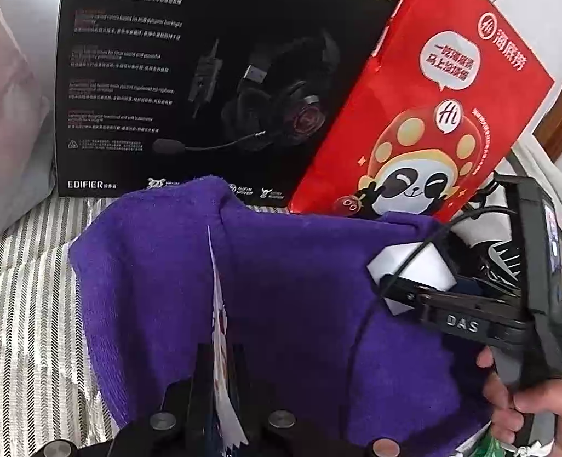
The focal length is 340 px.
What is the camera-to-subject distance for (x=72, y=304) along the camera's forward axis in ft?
0.598

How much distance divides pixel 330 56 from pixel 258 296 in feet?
0.593

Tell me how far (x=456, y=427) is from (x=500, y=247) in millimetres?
243

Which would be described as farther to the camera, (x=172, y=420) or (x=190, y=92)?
(x=190, y=92)

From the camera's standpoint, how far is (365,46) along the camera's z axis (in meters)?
0.215

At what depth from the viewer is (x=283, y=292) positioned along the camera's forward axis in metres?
0.251

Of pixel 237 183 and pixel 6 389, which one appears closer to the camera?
pixel 6 389

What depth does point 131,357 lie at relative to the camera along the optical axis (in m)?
0.161

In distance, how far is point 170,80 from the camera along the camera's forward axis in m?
0.194

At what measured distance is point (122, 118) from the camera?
0.201m

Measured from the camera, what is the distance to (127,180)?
0.241m

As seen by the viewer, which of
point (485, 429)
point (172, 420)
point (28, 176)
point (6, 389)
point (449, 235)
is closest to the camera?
point (172, 420)

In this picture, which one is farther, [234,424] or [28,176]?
[28,176]

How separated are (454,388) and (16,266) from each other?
38.7cm

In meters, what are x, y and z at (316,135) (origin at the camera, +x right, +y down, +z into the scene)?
(0.031, -0.076, 0.270)

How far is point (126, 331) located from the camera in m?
0.165

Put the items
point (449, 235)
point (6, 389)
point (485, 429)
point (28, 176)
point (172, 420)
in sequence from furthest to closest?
point (449, 235) > point (485, 429) > point (28, 176) > point (6, 389) > point (172, 420)

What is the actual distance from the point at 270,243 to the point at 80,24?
20.3 centimetres

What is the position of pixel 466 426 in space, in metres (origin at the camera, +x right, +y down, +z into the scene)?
(0.163, 0.151, 0.210)

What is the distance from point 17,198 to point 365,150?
282 millimetres

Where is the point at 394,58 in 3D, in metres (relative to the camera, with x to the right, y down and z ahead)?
(0.091, -0.129, 0.224)

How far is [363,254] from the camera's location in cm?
31.2

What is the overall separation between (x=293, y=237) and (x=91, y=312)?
16.2 centimetres
